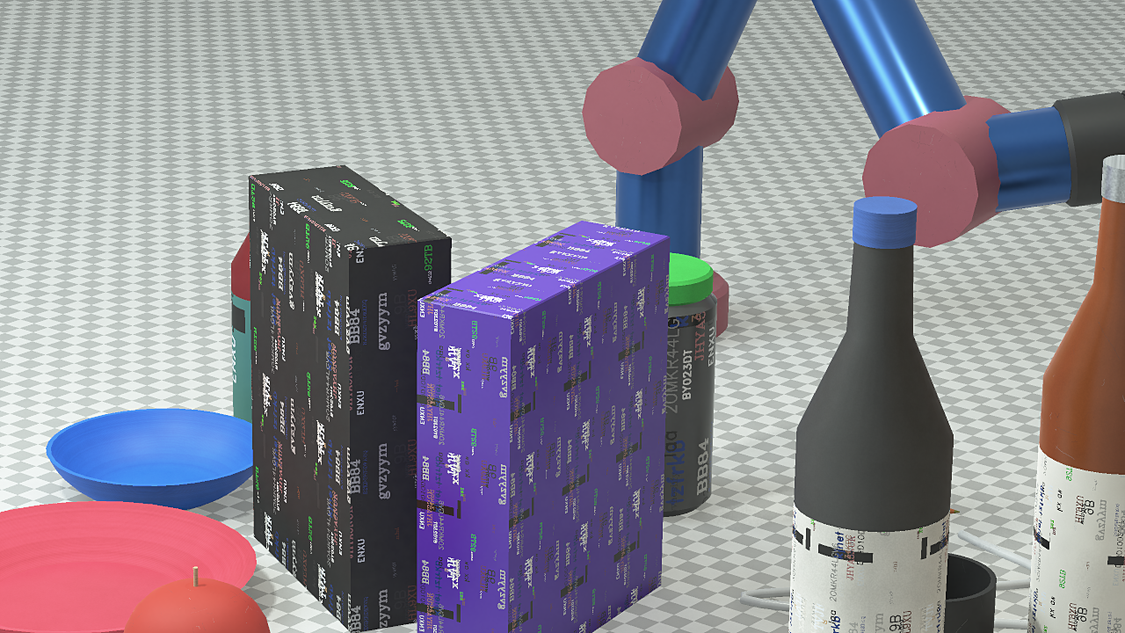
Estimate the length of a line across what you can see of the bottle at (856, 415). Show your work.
True span ≈ 6.8 cm
Endpoints: (804, 413), (947, 419)
Span in the image = √((947 - 804)² + (419 - 413)²) = 143 px
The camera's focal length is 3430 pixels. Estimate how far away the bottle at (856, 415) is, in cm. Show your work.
Depth = focal length · true span / span in the image = 3430 · 6.8 / 143 = 163.1 cm
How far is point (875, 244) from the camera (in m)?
1.61
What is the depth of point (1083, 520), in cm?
172.3
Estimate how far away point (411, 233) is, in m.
1.84
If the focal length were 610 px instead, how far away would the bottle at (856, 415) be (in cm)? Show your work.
Depth = focal length · true span / span in the image = 610 · 6.8 / 143 = 29.0 cm
